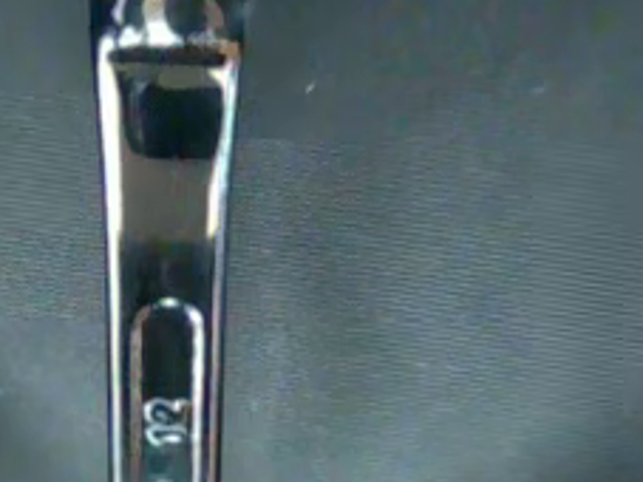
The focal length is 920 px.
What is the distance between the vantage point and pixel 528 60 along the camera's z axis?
13.1cm

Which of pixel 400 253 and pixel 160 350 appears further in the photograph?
pixel 400 253

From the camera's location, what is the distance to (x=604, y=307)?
0.143 meters

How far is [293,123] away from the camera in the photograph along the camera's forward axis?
0.429 ft

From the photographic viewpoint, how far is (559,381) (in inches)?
5.74

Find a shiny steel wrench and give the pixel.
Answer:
(168, 202)

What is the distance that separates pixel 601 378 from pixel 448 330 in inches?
0.96

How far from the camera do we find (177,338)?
0.259 ft

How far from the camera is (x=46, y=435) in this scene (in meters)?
0.143

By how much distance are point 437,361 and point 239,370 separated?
30 millimetres

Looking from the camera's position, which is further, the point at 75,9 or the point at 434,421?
the point at 434,421

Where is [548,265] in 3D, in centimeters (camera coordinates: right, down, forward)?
(3.2, 0.4, 14.0)

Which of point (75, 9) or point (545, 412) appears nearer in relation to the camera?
point (75, 9)

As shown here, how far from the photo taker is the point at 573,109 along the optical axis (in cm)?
13.3

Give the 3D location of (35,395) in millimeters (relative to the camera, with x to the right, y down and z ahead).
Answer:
(-46, 25, 141)

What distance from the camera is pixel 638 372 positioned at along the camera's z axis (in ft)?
0.480

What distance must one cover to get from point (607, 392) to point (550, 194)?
3.3 cm

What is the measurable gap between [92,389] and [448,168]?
0.063m
